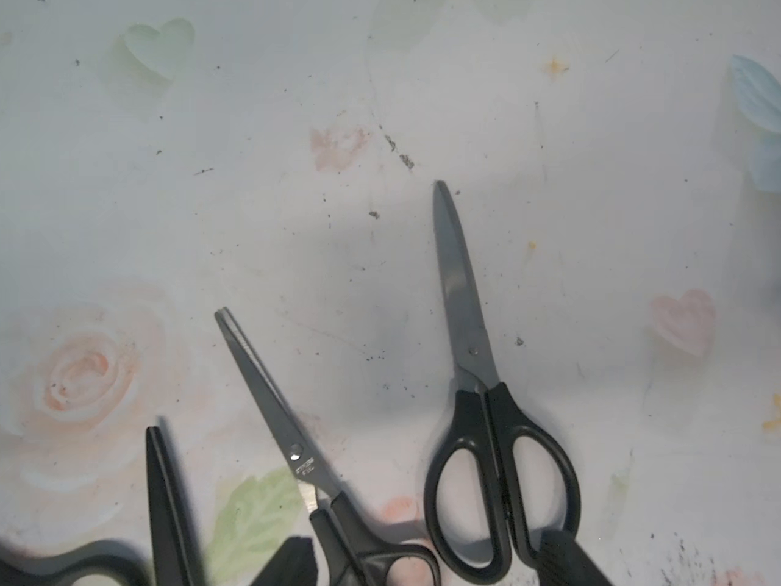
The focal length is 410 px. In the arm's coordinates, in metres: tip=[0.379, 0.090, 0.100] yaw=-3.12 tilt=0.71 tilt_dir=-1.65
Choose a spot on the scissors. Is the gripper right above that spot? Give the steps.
Scissors: at (489, 422)
Spot straight below the gripper: (397, 486)
Offset right in the picture ≈ 0.042 m
Offset up in the picture ≈ 0.026 m
Picture right, in the arm's axes = (cos(yaw), sin(yaw)) = (cos(-3.12), sin(-3.12)) = (-1.000, -0.022)
Picture up, in the arm's axes = (-sin(yaw), cos(yaw)) = (0.022, -1.000)
Move = offset right × picture right + offset up × picture up = 0.042 × (-1.000, -0.022) + 0.026 × (0.022, -1.000) = (-0.041, -0.027) m
Goal = tip + move = (0.379, 0.090) + (-0.041, -0.027) = (0.338, 0.063) m
Length of the move = √((-0.041)² + (-0.027)²) = 0.049 m
Lined up (within 0.02 m)? 0.049 ≥ 0.02, so no
